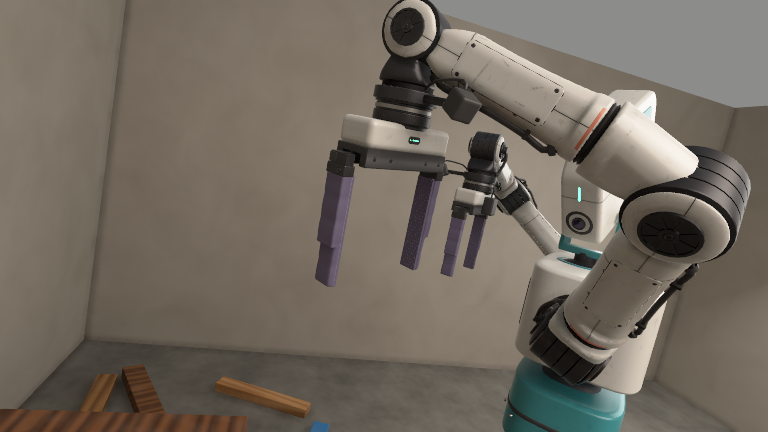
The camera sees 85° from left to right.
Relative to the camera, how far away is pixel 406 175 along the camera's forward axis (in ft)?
9.36

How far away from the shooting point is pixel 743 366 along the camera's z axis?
3.09m

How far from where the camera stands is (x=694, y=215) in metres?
0.34

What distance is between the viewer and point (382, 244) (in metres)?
2.89

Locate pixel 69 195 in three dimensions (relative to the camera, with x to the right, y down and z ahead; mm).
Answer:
(-1503, -98, 2022)

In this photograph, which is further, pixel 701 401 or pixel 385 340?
pixel 701 401

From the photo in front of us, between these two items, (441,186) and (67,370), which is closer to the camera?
(67,370)

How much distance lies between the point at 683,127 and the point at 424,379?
281.6 cm

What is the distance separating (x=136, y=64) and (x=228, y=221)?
1005mm

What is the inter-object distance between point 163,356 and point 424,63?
267.6 cm

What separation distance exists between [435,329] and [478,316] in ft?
1.14

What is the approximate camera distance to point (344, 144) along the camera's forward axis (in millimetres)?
432

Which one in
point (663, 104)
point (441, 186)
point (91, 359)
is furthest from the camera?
point (663, 104)

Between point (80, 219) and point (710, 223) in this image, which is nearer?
point (710, 223)

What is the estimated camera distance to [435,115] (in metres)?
2.83

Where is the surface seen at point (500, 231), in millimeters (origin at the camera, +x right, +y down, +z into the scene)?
(855, 114, 3104)

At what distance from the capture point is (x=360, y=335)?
296.7 cm

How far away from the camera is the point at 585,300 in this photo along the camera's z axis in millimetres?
504

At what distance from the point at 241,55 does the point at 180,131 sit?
569 millimetres

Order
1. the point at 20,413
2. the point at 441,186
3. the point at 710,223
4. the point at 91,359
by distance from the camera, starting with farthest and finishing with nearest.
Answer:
the point at 441,186 → the point at 91,359 → the point at 20,413 → the point at 710,223

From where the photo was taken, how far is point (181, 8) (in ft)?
7.75

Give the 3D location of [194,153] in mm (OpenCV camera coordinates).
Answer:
(-1122, -370, 2505)

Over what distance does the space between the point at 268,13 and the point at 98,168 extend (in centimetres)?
129.0
